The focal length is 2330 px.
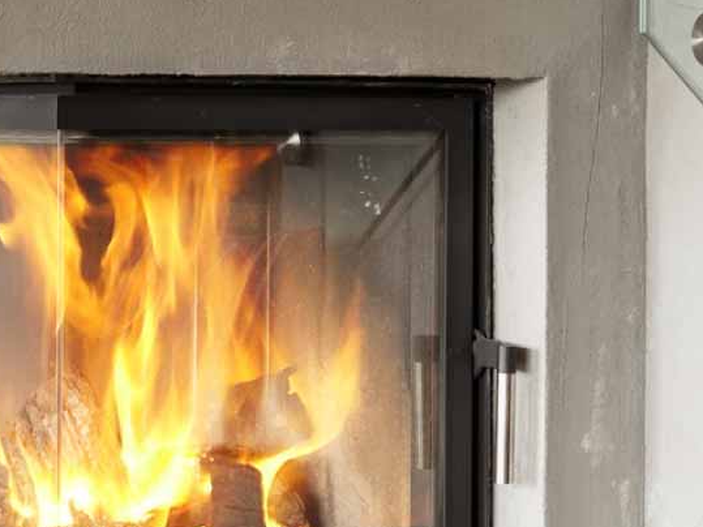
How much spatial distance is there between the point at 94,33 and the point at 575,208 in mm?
723

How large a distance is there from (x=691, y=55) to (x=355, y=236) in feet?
1.65

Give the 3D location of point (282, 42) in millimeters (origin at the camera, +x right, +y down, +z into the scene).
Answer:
(-85, -271, 2873)

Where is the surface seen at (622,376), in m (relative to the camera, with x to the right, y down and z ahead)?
(0.37, 0.15, 3.16)

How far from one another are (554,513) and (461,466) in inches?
5.6

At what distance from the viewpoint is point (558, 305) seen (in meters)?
3.08

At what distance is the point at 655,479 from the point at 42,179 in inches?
36.6

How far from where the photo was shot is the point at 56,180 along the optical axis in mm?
2857

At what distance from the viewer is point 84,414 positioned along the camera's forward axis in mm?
2914

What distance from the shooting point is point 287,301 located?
3035 millimetres

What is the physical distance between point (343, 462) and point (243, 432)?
15cm

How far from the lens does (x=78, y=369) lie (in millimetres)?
2912

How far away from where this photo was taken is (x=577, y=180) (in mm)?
3102

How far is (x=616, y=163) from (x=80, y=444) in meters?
0.82

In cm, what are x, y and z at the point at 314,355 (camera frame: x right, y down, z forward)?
(-5, 12, 306)

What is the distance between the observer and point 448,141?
10.2ft

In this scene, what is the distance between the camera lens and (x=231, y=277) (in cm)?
301

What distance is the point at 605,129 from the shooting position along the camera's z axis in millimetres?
3143
